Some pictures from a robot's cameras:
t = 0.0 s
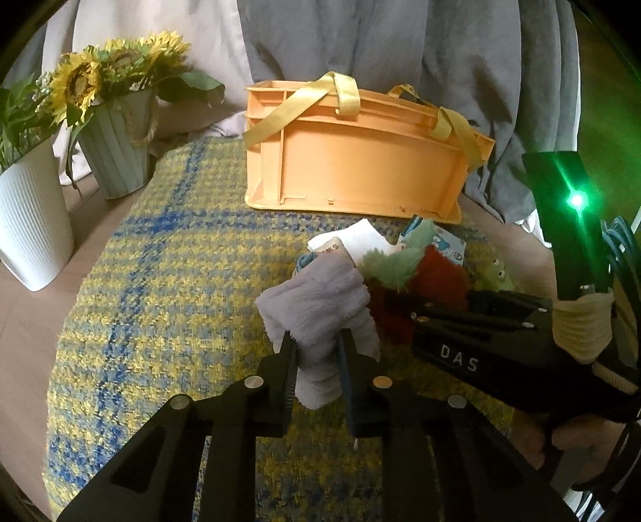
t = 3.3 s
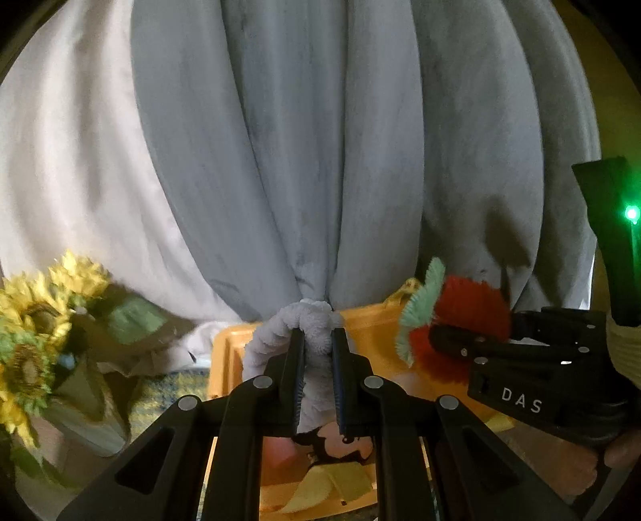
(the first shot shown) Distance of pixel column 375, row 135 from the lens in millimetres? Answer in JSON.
{"estimate_mm": 217}
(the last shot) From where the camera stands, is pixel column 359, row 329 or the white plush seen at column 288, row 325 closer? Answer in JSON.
{"estimate": "white plush seen at column 288, row 325"}
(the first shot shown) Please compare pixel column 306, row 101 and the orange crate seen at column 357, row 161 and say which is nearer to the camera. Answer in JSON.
{"estimate": "pixel column 306, row 101"}
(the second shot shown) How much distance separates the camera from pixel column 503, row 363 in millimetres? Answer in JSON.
{"estimate_mm": 71}
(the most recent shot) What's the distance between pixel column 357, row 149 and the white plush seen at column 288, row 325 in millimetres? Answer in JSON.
{"estimate_mm": 196}
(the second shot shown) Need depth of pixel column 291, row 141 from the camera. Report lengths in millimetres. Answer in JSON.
{"estimate_mm": 226}
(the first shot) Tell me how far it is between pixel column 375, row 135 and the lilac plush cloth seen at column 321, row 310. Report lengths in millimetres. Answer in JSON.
{"estimate_mm": 194}
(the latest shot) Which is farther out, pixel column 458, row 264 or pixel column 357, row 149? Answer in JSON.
{"estimate": "pixel column 458, row 264"}
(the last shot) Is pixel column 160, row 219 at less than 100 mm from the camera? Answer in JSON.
{"estimate": false}
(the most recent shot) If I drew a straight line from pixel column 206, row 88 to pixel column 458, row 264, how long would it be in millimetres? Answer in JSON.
{"estimate_mm": 416}
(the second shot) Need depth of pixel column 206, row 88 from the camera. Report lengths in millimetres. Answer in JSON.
{"estimate_mm": 165}
